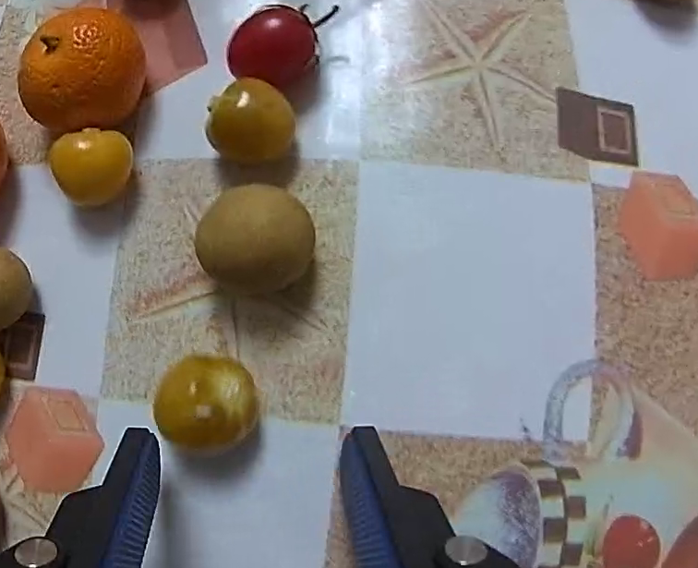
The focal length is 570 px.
Find the distance between pixel (x=247, y=320) and pixel (x=611, y=512).
1) 106 mm
2) 180 mm
Answer: 1
Pixel (x=348, y=552) — depth?
1) 126 mm
2) 266 mm
Answer: 1
What distance is there between pixel (x=131, y=383) and pixel (x=547, y=186)?
1) 58 mm
2) 242 mm
3) 119 mm
4) 29 mm
Answer: 3
Q: distance between pixel (x=691, y=329) and pixel (x=348, y=552)?
1) 106 mm
2) 227 mm
Answer: 1
